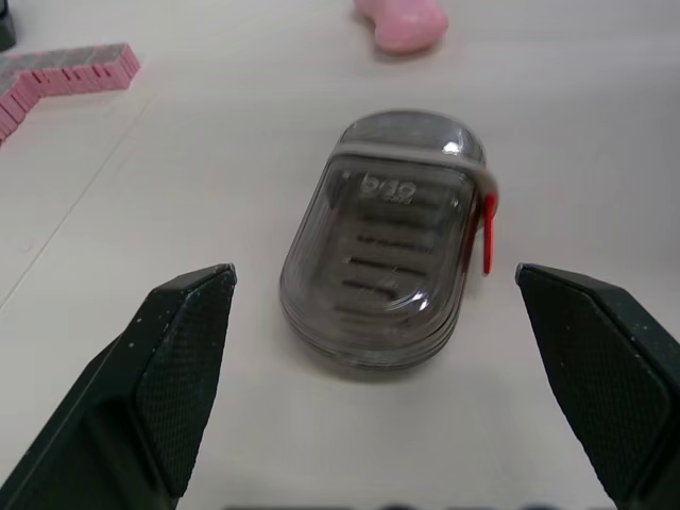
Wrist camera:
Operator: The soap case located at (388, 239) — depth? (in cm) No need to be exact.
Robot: 15 cm
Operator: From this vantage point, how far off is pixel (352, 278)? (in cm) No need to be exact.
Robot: 15 cm
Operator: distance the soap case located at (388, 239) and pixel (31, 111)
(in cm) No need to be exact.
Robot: 32 cm
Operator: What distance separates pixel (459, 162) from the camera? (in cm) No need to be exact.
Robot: 16 cm
